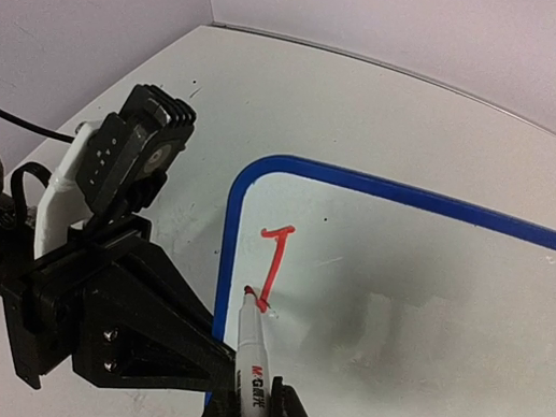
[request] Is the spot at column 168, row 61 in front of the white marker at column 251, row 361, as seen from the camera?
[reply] No.
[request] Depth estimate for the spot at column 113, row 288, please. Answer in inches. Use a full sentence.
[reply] Measured from the camera, the spot at column 113, row 288 is 5.6 inches away.
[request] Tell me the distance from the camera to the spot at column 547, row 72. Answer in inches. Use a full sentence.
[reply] The z-distance from the camera to the spot at column 547, row 72 is 15.6 inches.
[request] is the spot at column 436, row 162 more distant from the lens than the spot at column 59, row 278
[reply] Yes.
